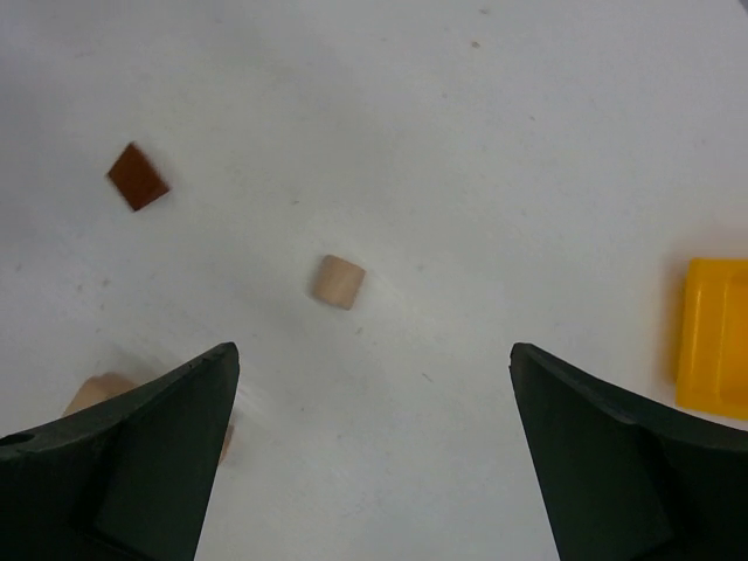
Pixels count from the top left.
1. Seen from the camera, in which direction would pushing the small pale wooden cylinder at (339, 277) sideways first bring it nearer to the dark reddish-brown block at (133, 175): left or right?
left
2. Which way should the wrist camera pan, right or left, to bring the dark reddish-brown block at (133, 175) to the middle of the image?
left
